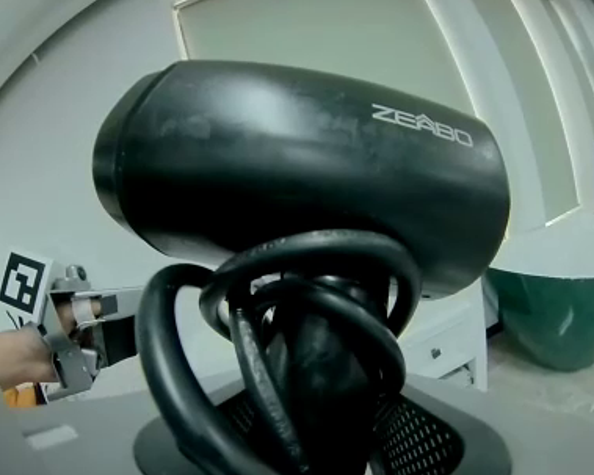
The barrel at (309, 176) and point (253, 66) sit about 2.2in from each other.
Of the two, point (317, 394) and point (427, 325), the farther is point (427, 325).
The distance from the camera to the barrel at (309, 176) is 3.3in.
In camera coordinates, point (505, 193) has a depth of 3.4in.
